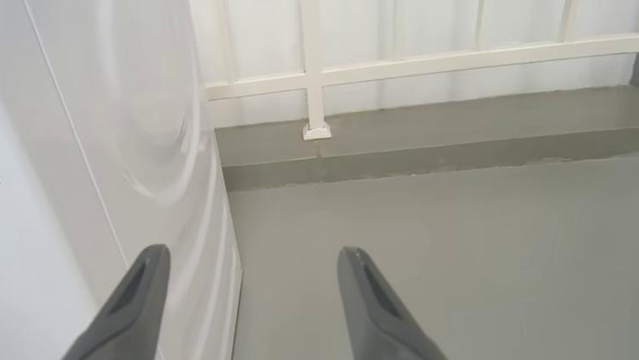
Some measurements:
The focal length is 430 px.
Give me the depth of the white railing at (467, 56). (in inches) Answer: 42.7 in, roughly.
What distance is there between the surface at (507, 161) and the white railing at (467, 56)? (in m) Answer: Best guess: 0.257 m.
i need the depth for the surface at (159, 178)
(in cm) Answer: About 37.4 cm.
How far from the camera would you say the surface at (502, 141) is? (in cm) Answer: 102.8 cm.
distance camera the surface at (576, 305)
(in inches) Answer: Looks like 26.8 in.
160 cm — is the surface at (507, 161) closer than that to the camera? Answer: Yes.
